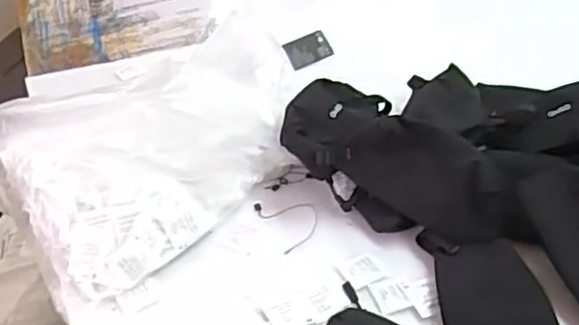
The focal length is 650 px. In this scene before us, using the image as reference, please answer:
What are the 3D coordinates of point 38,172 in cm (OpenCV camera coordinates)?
(-29.6, 1.1, 75.8)

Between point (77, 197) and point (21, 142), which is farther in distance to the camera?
point (21, 142)

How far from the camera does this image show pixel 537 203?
2.298ft

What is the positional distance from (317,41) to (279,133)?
32.4cm

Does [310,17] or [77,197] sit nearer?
[77,197]

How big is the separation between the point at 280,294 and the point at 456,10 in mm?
862

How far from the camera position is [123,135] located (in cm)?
71.8

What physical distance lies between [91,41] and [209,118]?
0.535 m

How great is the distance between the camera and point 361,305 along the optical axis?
0.662m

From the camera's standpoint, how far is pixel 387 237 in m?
0.731

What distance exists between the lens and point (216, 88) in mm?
792

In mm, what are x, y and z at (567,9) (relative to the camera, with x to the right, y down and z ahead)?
(594, -328, 1385)

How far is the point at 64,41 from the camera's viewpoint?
1.150 m

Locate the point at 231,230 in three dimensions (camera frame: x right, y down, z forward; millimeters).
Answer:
(-67, 77, 750)

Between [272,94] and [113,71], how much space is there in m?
0.303

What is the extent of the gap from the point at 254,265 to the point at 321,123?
19.8cm

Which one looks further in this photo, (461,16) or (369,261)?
(461,16)

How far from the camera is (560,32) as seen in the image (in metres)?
1.390

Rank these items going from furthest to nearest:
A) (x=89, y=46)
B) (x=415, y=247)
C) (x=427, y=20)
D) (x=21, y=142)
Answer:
1. (x=427, y=20)
2. (x=89, y=46)
3. (x=21, y=142)
4. (x=415, y=247)

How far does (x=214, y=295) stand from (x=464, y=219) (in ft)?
0.918

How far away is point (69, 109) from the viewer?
767 millimetres

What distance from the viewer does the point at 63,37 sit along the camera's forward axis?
1168 mm

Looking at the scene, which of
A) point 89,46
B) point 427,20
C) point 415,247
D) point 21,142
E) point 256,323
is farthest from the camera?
point 427,20
